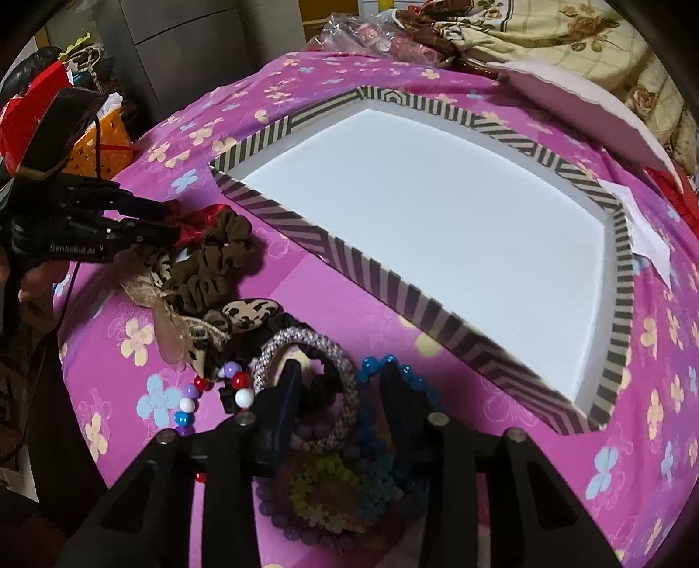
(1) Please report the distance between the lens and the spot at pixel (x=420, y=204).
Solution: ~0.186 metres
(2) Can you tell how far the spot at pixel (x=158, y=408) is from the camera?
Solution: ~0.134 metres
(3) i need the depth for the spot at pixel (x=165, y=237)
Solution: ~0.175 metres
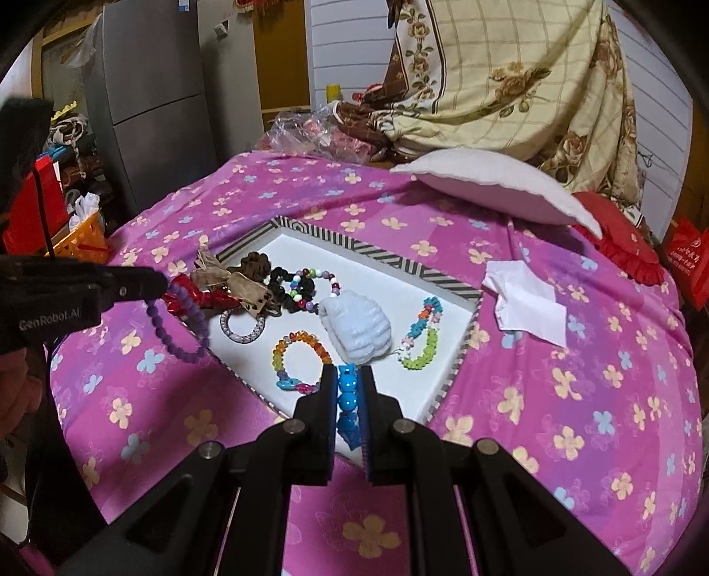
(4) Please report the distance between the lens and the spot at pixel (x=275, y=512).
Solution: ~0.043 metres
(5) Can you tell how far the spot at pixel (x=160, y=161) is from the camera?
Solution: ~0.963 metres
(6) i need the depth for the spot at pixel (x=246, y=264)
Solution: ~0.348 metres
